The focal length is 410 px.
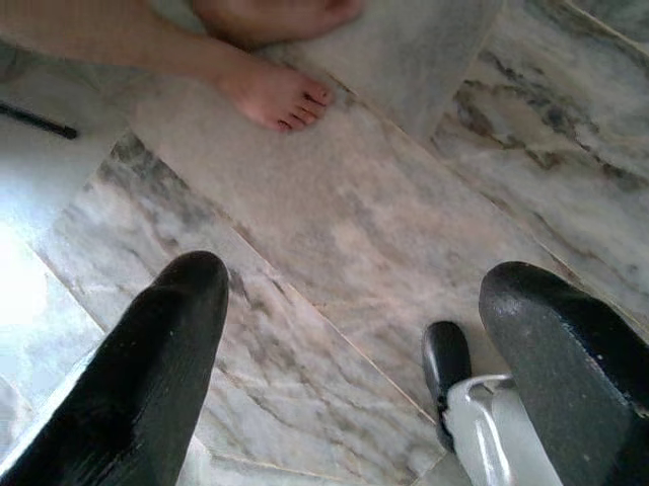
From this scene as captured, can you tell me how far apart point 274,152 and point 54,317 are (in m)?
0.527

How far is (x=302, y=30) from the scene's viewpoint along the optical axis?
666 mm

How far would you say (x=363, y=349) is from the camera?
66.0 centimetres

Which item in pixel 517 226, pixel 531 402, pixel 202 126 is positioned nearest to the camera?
pixel 531 402

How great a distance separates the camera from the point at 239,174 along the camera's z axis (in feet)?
2.339

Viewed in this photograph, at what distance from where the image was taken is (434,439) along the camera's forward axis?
634 mm

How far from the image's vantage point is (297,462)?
2.203 feet

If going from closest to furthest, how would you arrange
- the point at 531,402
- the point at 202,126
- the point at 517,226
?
the point at 531,402 → the point at 517,226 → the point at 202,126

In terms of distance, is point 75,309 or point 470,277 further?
point 75,309

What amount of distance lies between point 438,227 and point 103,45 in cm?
52.0

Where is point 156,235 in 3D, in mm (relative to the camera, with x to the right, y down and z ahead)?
(-309, -16, 744)

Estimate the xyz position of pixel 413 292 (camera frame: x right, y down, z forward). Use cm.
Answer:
(13.4, 7.6, 65.1)

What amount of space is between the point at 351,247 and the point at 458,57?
0.350 m

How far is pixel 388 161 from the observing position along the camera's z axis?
2.185 feet

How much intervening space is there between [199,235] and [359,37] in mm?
432

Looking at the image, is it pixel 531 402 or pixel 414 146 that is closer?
pixel 531 402

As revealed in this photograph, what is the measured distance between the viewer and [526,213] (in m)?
0.628

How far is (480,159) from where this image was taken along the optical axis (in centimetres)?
64.3

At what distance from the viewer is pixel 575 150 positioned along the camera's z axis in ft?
2.034

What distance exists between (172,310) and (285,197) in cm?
63.1

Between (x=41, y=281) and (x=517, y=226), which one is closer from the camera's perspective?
(x=517, y=226)

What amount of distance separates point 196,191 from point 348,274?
1.010 ft

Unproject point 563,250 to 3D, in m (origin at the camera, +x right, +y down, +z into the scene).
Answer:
(0.353, 0.010, 0.616)
